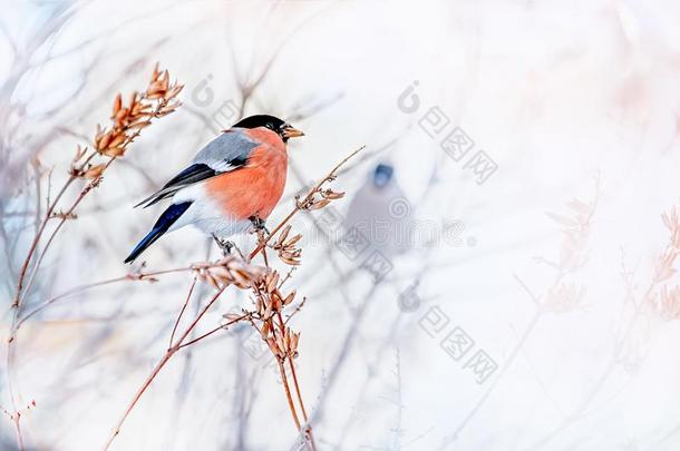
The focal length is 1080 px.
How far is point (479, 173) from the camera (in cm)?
79.2
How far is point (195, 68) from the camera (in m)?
0.78
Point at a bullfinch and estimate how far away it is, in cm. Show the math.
Position in the image: (225, 182)
Edge pixels: (125, 262), (294, 128)
Size in the image = √((294 - 125)² + (262 - 128)²) = 216 px
Real size ≈ 15.0 cm
Depth = focal length · real size / size in the image = 1080 · 15.0 / 216 = 75.0 cm
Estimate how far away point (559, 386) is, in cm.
77.4
